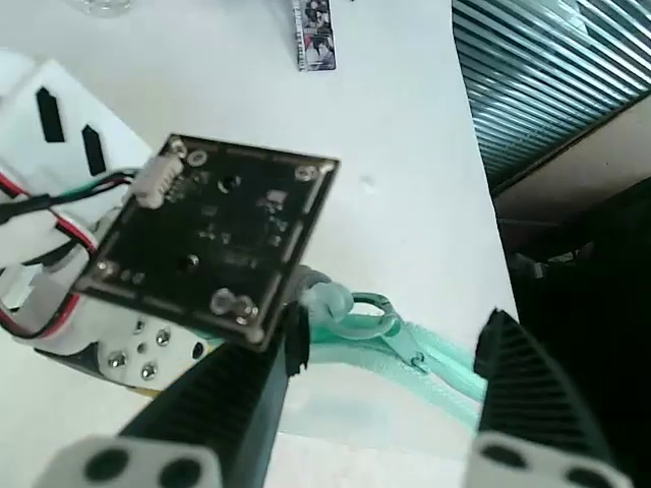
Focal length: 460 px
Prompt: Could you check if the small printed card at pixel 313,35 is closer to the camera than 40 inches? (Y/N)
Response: Y

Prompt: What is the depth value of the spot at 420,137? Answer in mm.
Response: Roughly 544 millimeters from the viewpoint.

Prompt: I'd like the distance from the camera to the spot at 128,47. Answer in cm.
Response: Roughly 37.6 centimeters.

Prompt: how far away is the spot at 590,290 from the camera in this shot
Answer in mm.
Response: Around 689 millimeters.

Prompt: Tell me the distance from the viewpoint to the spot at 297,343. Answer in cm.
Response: 12.6 centimeters.

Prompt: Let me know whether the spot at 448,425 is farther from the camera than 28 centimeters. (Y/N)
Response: Y

